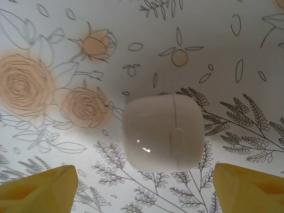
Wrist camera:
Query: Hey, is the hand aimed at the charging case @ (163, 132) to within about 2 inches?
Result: yep
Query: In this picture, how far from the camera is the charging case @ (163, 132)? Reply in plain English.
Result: Maybe 4 inches.
